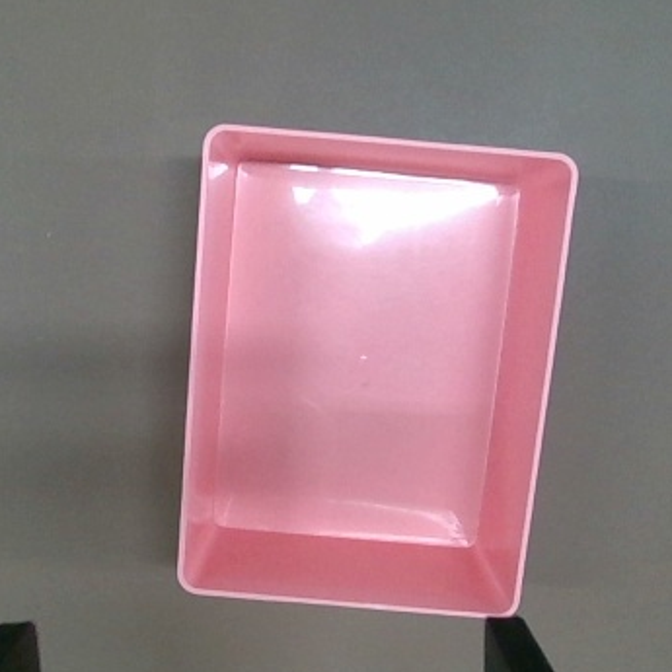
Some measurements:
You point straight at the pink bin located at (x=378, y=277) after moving 3 inches right and 3 inches up.
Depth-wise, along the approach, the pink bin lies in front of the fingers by 17 inches.
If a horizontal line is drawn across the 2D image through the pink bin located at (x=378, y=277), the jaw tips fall below it.
